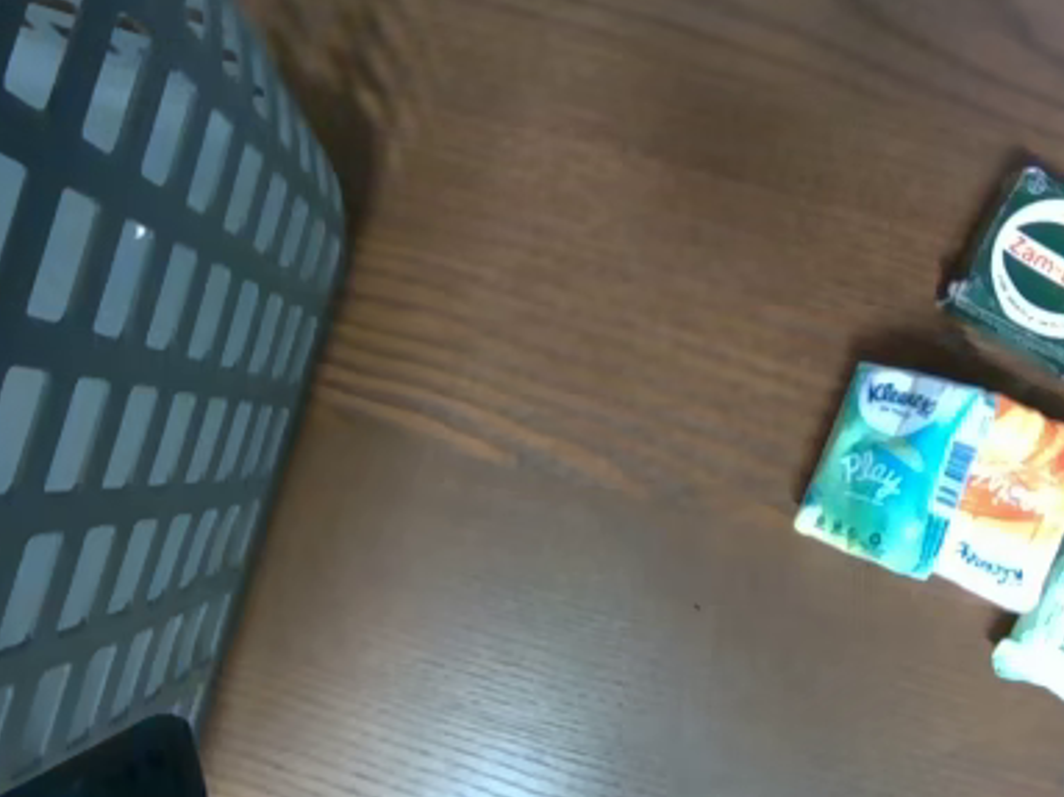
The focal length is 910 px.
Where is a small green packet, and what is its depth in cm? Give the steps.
Position in the image: (909, 426)
Edge pixels: (858, 558), (928, 376)
Size in pixels = √((928 − 858)² + (558 − 376)²) = 195 px
Actual size ≈ 7.5 cm
Distance from the camera = focal length × actual size / size in pixels = 910 × 7.5 / 195 = 35.0 cm
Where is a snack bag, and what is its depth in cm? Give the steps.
Position in the image: (1040, 459)
Edge pixels: (975, 589), (1052, 419)
Size in pixels = √((1052 − 975)² + (589 − 419)²) = 187 px
Actual size ≈ 7.3 cm
Distance from the camera = focal length × actual size / size in pixels = 910 × 7.3 / 187 = 35.5 cm
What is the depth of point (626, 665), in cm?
37.9
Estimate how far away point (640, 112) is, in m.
0.388
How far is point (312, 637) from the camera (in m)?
0.382
